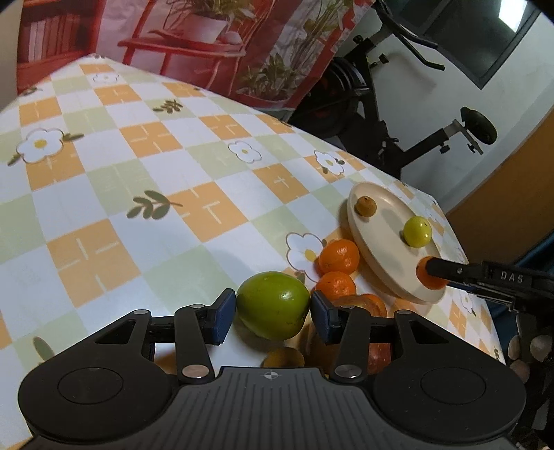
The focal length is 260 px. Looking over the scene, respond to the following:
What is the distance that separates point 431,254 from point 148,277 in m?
0.392

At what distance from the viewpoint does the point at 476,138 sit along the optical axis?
0.924 metres

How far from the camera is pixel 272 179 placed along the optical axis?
11.74 inches

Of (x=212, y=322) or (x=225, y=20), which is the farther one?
(x=225, y=20)

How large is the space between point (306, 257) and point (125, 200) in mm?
173

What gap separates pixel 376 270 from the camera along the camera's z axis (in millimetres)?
261

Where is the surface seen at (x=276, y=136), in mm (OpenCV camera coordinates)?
(8, -145, 369)

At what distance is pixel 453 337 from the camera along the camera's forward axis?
66mm

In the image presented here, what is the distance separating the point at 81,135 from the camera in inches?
7.81

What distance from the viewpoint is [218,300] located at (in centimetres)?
12.9

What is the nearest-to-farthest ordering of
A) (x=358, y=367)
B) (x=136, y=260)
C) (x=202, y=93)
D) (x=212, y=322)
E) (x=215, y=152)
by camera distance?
(x=358, y=367) → (x=212, y=322) → (x=136, y=260) → (x=215, y=152) → (x=202, y=93)

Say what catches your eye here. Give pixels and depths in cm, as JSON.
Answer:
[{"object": "green fruit", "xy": [273, 305], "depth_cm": 14.0}, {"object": "plate", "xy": [381, 242], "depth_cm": 32.3}]

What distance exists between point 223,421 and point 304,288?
0.113m

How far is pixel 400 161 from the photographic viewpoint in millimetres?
1113

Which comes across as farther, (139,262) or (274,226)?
(274,226)

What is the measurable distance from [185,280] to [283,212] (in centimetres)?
13.2

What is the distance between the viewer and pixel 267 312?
5.50 inches

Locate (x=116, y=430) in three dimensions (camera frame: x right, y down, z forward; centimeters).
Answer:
(-3.2, 4.1, 3.5)
